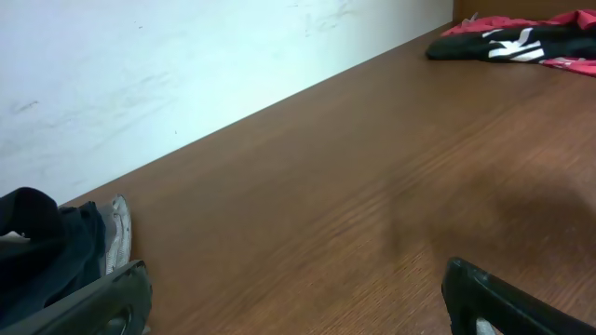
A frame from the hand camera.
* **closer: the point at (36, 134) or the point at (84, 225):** point at (84, 225)
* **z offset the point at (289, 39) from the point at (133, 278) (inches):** 22.8
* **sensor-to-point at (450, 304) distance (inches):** 3.6
